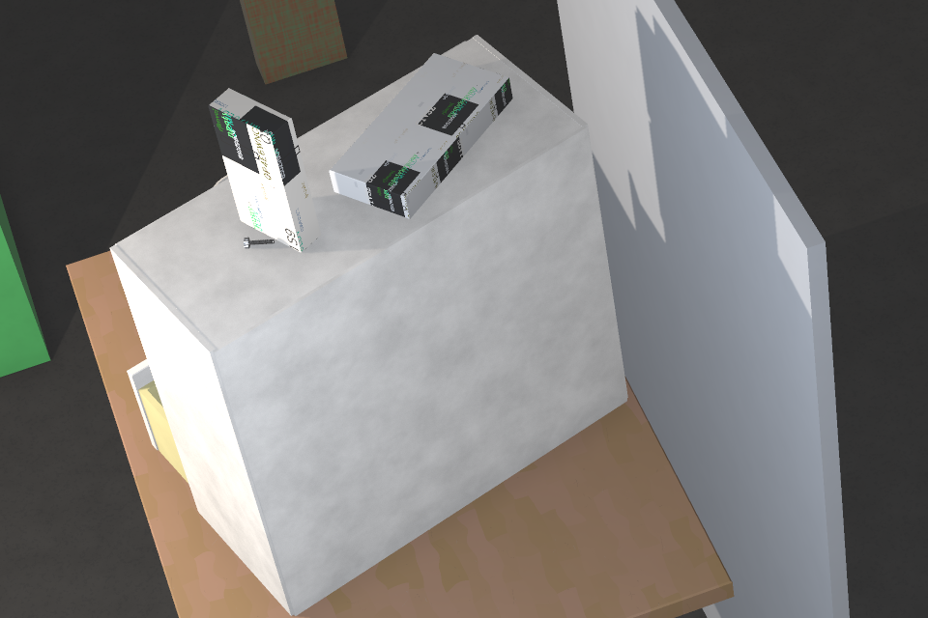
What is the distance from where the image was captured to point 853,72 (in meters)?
4.738

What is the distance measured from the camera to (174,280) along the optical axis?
286.7 centimetres

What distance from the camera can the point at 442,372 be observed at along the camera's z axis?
3.023 meters

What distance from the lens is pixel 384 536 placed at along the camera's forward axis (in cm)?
312.5

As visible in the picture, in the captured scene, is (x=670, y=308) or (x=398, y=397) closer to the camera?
(x=398, y=397)

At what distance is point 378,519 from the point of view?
310.2 cm

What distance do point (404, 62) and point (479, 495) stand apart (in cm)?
186.4

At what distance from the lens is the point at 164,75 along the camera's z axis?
4996mm

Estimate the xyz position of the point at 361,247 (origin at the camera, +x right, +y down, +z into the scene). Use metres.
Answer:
(-0.109, -0.065, 2.861)

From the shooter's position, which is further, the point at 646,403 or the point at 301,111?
the point at 301,111

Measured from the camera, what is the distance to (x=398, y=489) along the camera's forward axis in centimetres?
309.2

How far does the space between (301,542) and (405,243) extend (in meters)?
0.392

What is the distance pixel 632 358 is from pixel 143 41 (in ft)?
5.180

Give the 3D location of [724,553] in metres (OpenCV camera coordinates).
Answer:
(0.354, 0.333, 3.674)

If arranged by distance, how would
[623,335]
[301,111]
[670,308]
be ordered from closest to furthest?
[670,308]
[623,335]
[301,111]

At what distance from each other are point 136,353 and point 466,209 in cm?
70.1

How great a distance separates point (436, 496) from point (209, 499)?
0.265 metres

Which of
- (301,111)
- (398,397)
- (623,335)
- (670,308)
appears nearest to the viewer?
(398,397)

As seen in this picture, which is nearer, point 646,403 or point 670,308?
point 670,308

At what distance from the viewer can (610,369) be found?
3207 mm

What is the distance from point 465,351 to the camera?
3028mm

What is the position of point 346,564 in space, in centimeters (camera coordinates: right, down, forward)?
(-13.5, 29.4, 311.2)

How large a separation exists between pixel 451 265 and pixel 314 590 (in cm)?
43.8
